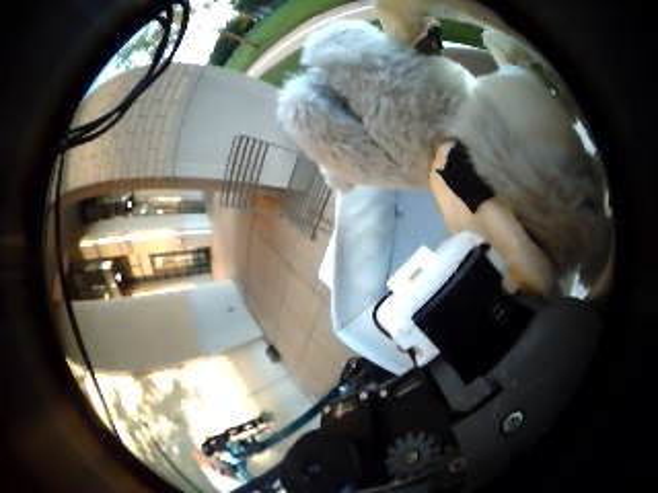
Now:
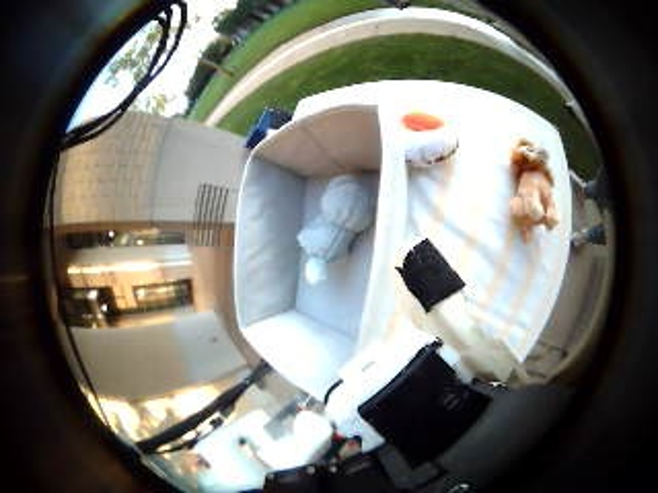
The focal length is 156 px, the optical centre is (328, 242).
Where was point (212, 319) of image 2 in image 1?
[230, 288]
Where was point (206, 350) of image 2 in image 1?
[222, 319]
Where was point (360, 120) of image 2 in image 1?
out of view
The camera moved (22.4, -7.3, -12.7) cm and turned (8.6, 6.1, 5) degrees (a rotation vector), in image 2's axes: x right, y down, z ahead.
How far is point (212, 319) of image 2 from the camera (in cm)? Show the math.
Match in image 1: (230, 288)
Lens distortion: too large to triangulate
Depth ≈ 327.5 cm
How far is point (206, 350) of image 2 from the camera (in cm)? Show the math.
Match in image 1: (222, 319)
Lens distortion: too large to triangulate
Depth ≈ 240.0 cm
